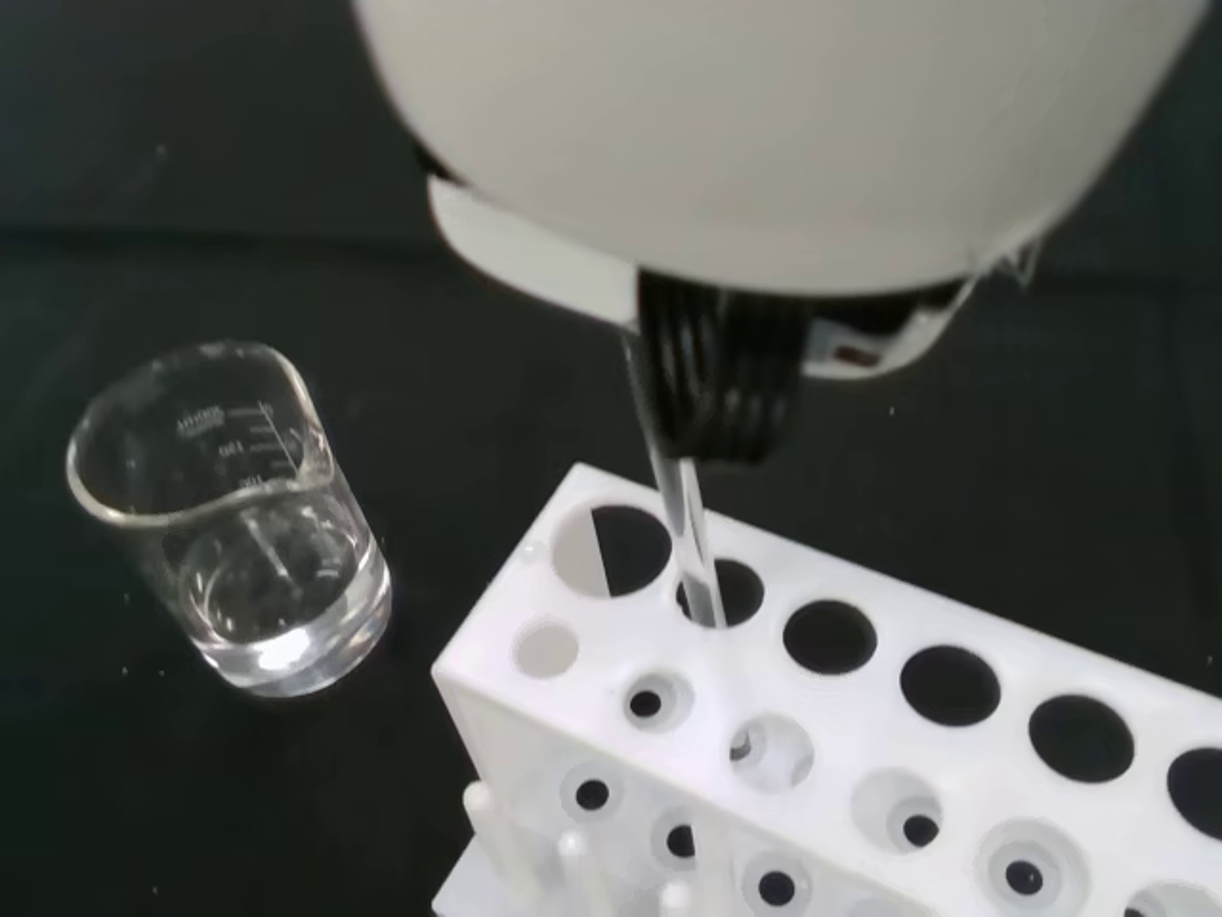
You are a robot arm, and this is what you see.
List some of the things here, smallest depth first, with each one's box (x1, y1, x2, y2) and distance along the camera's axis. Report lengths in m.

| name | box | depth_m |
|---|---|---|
| white test tube rack | [433, 466, 1222, 917] | 0.255 |
| glass beaker | [67, 342, 391, 697] | 0.377 |

